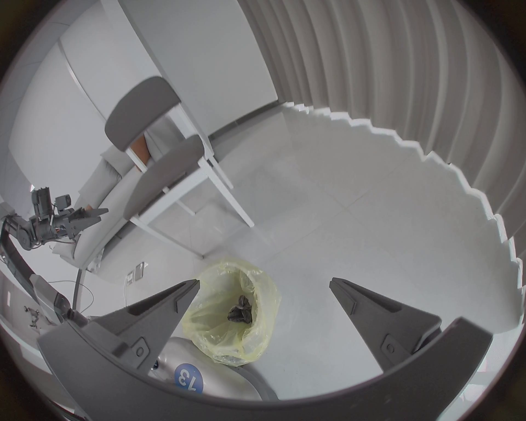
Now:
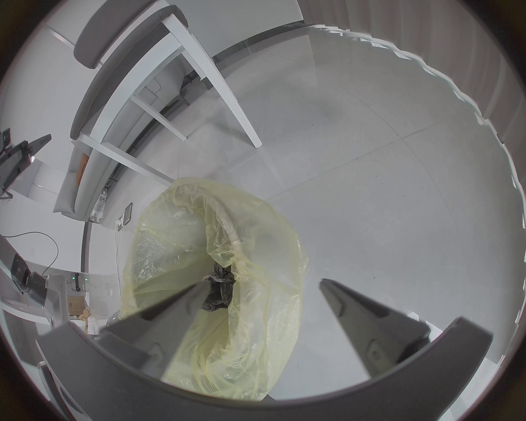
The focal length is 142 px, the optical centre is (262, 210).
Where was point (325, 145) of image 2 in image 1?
[294, 223]
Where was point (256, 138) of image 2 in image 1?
[249, 220]
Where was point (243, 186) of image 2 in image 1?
[244, 254]
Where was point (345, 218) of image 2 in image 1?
[309, 268]
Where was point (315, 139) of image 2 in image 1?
[288, 219]
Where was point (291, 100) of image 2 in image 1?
[271, 188]
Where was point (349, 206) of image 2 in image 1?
[311, 261]
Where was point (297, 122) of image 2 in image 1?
[276, 207]
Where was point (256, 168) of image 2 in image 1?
[252, 241]
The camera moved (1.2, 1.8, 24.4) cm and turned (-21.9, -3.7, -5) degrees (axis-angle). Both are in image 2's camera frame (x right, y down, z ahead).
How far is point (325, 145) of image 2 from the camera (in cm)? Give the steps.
In image 1: (294, 223)
Lens distortion: too large to triangulate
Estimated depth ≈ 36.6 cm
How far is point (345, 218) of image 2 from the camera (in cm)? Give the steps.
In image 1: (309, 268)
Lens distortion: too large to triangulate
Estimated depth ≈ 29.9 cm
